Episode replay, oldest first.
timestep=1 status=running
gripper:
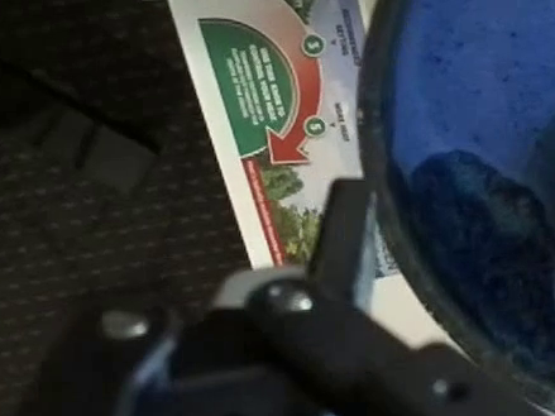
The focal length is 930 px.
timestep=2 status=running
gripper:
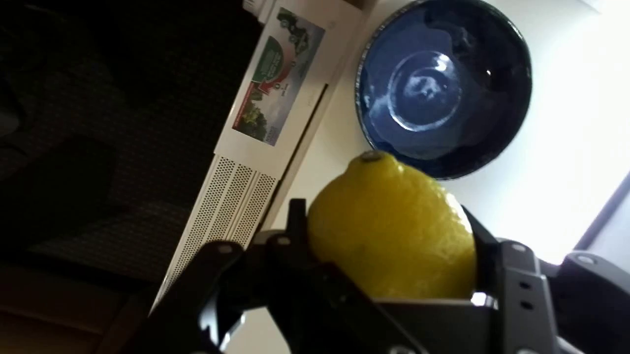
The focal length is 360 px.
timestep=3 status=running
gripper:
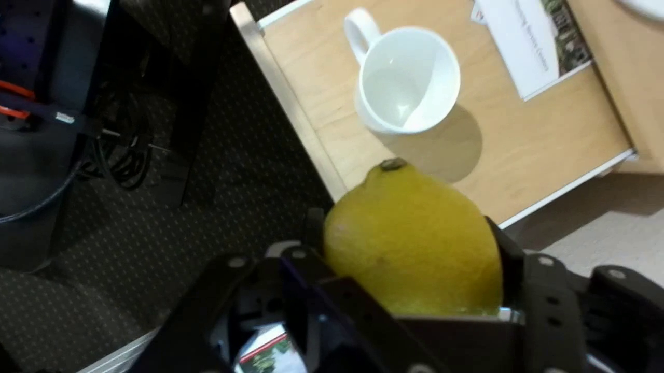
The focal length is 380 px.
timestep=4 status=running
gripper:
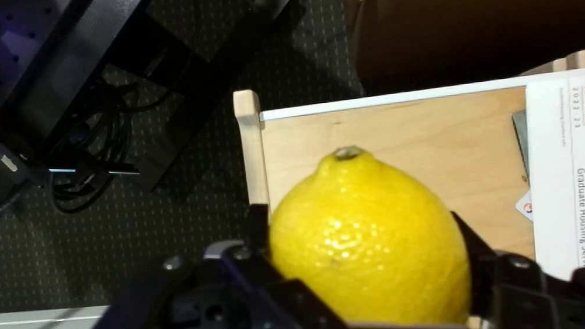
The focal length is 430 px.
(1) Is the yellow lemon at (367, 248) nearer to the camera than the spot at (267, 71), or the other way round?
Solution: the yellow lemon at (367, 248)
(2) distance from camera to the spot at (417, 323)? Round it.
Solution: 12 cm
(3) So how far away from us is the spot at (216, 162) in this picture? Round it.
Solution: 113 cm
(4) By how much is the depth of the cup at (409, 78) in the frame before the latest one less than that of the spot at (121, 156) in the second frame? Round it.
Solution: 79 cm
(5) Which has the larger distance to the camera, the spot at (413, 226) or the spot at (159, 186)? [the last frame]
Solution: the spot at (159, 186)
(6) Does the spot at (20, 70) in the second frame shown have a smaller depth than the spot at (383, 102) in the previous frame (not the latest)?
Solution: no
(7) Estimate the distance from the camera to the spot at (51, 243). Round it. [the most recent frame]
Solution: 119 cm
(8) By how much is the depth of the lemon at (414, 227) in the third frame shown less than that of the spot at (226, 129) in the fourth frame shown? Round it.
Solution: 99 cm
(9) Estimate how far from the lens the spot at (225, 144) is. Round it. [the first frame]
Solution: 47 cm
